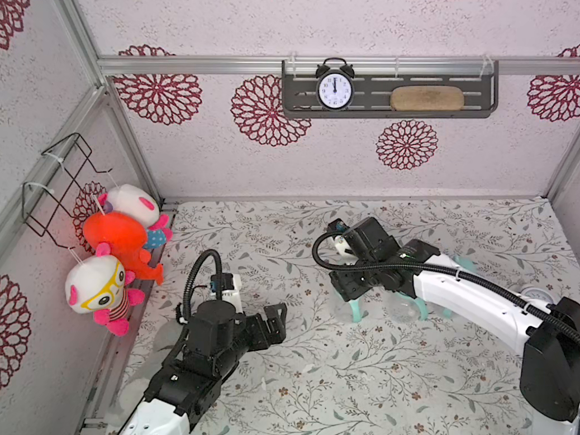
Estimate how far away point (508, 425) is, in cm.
83.6
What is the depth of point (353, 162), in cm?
119.4
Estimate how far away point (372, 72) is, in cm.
94.3
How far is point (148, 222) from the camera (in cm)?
100.1
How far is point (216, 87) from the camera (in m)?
1.01
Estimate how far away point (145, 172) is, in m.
1.17
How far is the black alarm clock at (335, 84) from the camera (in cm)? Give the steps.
True span ≈ 12.6 cm
Edge pixels: (335, 56), (335, 111)
Span in pixels = 111 − 56 = 55 px
Focal length ≈ 420 px
Depth = focal length × true span / span in pixels = 420 × 12.6 / 55 = 96.2 cm
